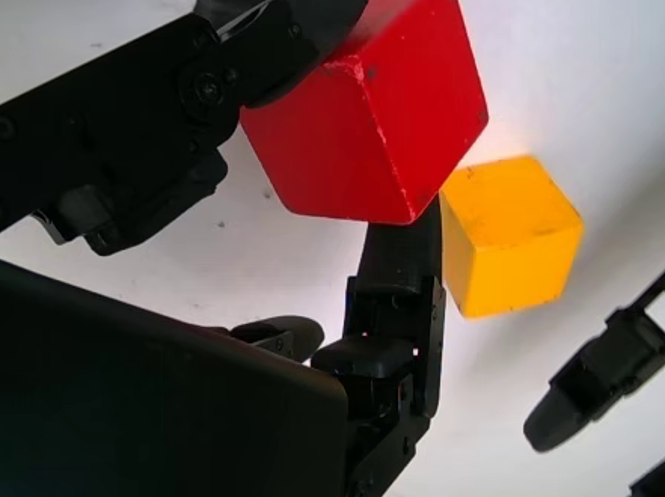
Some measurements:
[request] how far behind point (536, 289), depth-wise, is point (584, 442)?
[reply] 302 mm
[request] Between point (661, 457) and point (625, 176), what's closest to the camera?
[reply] point (625, 176)
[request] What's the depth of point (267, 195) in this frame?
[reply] 256 mm
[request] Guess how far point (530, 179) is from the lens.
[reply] 262 mm
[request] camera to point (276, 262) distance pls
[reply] 290 mm
